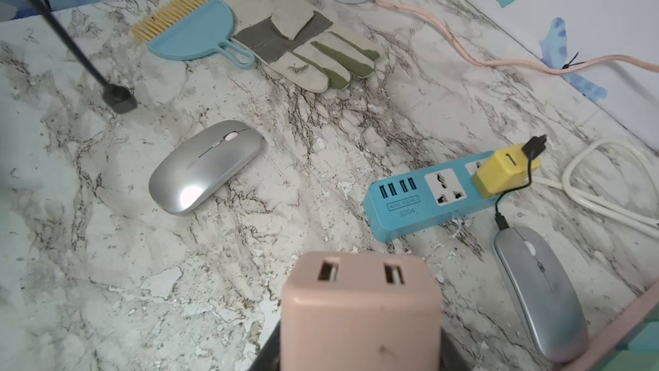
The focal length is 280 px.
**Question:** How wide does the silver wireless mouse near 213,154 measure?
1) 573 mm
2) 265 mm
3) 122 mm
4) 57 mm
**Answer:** 4)

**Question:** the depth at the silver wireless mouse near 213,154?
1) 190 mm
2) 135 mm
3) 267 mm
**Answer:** 3)

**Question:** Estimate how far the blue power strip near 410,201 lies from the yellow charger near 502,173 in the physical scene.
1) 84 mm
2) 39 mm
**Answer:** 1)

